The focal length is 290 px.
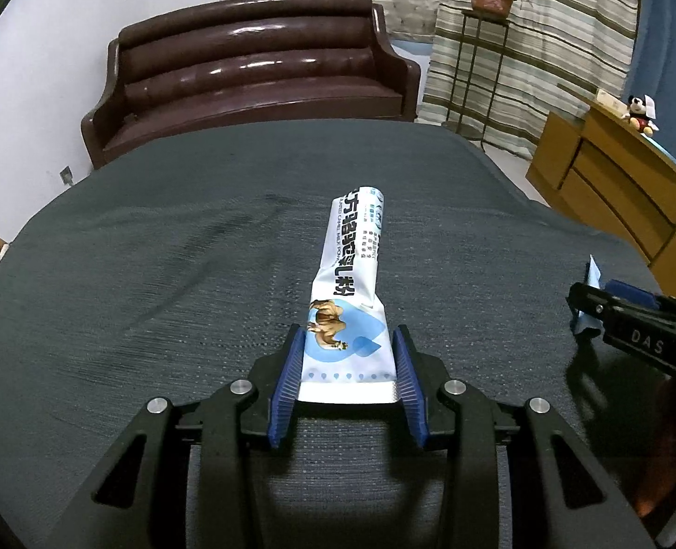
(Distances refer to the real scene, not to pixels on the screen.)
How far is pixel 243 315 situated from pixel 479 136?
1.92m

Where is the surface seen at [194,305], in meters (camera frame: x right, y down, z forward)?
(-0.085, 0.019, 0.153)

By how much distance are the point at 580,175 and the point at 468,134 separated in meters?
0.78

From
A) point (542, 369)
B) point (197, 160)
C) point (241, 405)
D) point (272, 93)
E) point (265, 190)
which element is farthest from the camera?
point (272, 93)

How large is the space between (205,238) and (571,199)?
158.5cm

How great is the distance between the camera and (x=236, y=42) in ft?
4.09

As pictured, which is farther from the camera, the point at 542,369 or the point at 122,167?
the point at 122,167

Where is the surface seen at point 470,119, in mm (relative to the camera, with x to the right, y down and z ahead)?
(900, -1056, 1599)

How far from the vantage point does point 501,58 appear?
1.15 m

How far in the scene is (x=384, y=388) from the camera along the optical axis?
10.6 cm

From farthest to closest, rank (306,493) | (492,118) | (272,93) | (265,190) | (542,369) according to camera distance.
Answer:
(492,118) > (272,93) > (265,190) > (542,369) > (306,493)

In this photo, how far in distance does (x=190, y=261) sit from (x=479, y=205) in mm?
261

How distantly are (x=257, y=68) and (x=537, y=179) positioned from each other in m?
1.79

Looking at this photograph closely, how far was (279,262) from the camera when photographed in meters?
0.18

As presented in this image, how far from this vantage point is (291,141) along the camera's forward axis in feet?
1.05

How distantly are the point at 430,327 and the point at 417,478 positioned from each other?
3.18 inches

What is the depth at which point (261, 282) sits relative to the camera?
16.6 cm

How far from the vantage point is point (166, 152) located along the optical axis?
0.31 meters

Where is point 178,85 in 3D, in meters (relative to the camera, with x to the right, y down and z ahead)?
(-0.967, -1.104, 1.234)

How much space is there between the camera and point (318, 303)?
0.13 meters

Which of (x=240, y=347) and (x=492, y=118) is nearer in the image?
(x=240, y=347)

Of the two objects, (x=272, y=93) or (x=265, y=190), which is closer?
(x=265, y=190)

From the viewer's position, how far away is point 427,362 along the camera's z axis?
0.314 ft
